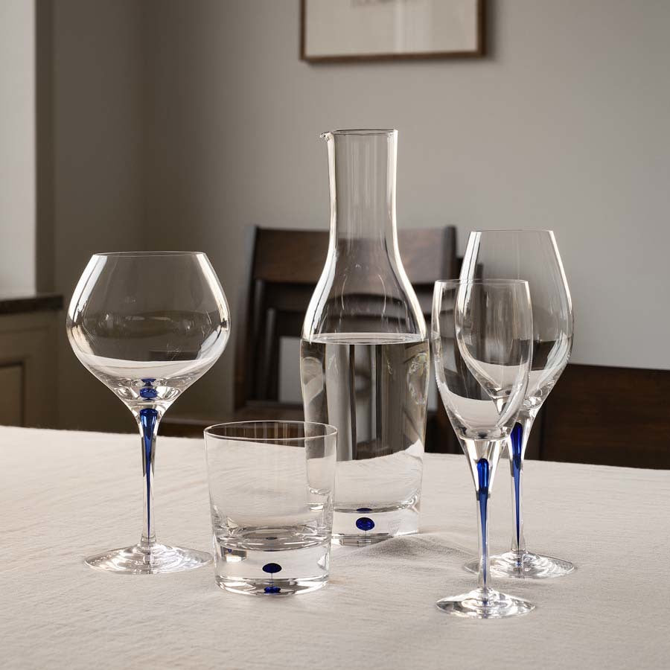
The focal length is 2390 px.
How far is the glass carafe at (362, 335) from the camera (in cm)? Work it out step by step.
Opposite edges: (365, 129), (362, 544)
Real size ~ 29.8 cm
Size in pixels = sqrt((365 - 362)**2 + (544 - 129)**2) = 415 px
Distance = focal length * real size / size in pixels = 2390 * 29.8 / 415 = 171.6 cm
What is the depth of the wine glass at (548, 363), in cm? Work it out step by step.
Opposite edges: (509, 229), (546, 577)
Real size ~ 24.0 cm
Size in pixels = sqrt((546 - 509)**2 + (577 - 229)**2) = 350 px
Distance = focal length * real size / size in pixels = 2390 * 24.0 / 350 = 163.9 cm
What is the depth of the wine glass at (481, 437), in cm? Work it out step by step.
Opposite edges: (483, 283), (481, 618)
Real size ~ 21.1 cm
Size in pixels = sqrt((483 - 481)**2 + (618 - 283)**2) = 335 px
Distance = focal length * real size / size in pixels = 2390 * 21.1 / 335 = 150.5 cm
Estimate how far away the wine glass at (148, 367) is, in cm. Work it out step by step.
Opposite edges: (148, 251), (148, 573)
Real size ~ 21.9 cm
Size in pixels = 573 - 251 = 322 px
Distance = focal length * real size / size in pixels = 2390 * 21.9 / 322 = 162.5 cm
